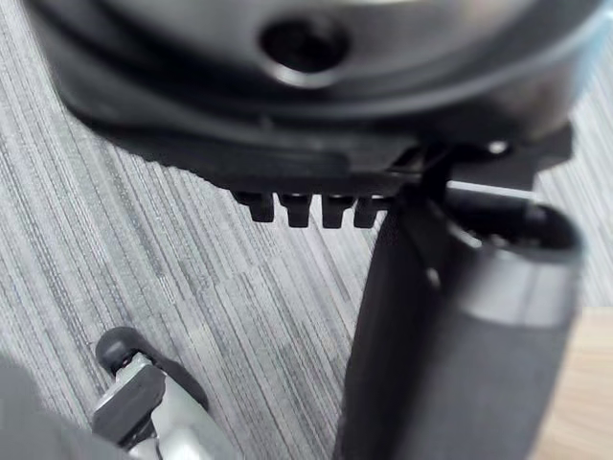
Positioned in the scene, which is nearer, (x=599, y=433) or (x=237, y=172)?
(x=237, y=172)

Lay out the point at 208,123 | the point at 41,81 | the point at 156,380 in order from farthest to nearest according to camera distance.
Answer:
the point at 41,81 > the point at 156,380 > the point at 208,123

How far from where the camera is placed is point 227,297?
483 millimetres

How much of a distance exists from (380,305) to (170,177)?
492 mm

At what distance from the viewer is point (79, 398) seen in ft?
1.287

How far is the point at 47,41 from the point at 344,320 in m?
0.576

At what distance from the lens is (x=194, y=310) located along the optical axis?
46.0 centimetres

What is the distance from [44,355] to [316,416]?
431 mm

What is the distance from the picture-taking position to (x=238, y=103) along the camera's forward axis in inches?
1.80

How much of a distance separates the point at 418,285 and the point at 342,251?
1.787ft

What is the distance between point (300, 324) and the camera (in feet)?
1.758

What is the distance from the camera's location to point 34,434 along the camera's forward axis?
74mm

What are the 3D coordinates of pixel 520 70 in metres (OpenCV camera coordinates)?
(0.029, -0.026, 0.041)

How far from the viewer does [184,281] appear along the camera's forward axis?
45.8 centimetres

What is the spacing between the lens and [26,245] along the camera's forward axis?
0.384 metres

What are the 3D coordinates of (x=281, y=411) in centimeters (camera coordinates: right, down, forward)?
(-6.6, 29.0, 50.1)

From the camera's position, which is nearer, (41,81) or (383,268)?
(383,268)

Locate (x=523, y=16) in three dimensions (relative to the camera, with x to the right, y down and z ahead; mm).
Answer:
(27, -31, 37)

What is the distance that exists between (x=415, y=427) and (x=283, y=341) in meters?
0.490

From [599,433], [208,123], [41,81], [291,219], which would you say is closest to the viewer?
[208,123]

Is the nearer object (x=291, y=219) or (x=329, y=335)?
(x=291, y=219)

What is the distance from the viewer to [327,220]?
0.126 metres

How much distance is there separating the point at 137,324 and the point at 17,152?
29.1 cm
